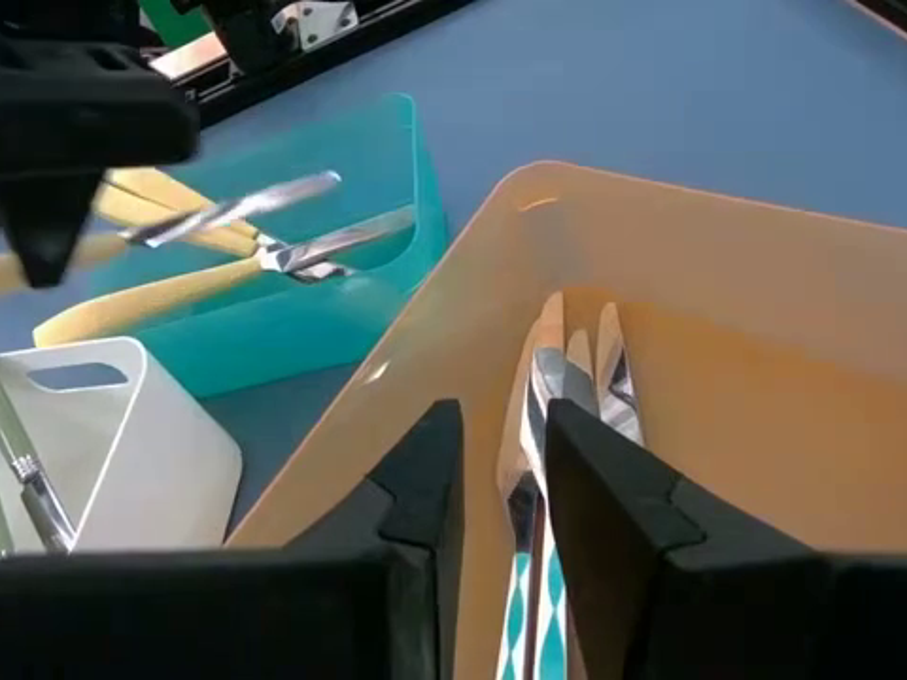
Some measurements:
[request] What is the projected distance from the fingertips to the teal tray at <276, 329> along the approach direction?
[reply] Estimated 7.0 inches.
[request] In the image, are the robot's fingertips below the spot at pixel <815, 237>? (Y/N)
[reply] Y.
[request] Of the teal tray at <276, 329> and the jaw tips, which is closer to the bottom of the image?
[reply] The jaw tips are nearer the bottom of the image than the teal tray at <276, 329>.
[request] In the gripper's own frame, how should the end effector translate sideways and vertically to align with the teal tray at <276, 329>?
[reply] The in-plane displacement from the gripper axis to the teal tray at <276, 329> amounts to 3.4 inches left and 1.7 inches down.
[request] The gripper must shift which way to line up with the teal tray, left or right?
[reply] For the teal tray, it's left.
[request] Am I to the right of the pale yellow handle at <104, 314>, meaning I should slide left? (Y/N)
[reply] Y
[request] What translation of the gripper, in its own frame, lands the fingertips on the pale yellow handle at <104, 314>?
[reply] You'd move 6.4 inches left, 1.3 inches down and 6.7 inches forward.
